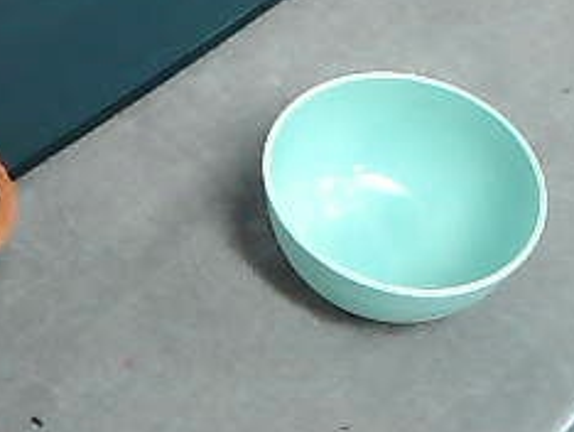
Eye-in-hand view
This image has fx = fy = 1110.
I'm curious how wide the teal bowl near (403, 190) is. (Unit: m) approximately 0.116 m
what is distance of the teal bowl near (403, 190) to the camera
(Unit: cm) approximately 50.9 cm
